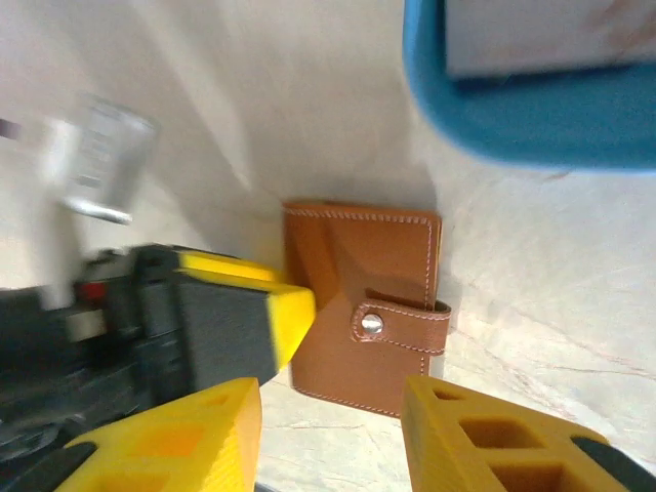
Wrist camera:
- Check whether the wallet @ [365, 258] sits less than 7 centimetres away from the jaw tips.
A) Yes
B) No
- B)
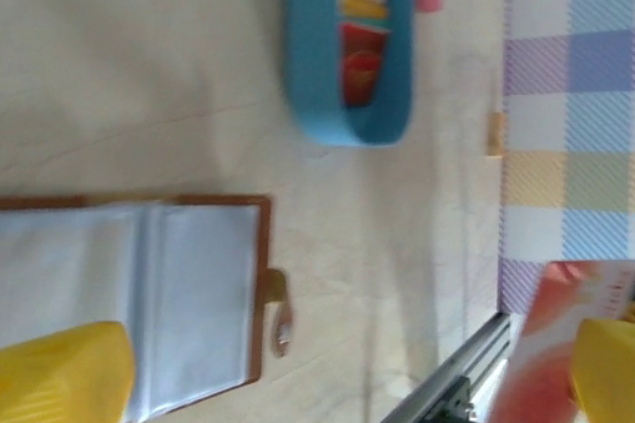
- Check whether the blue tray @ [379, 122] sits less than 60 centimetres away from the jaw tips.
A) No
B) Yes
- B)
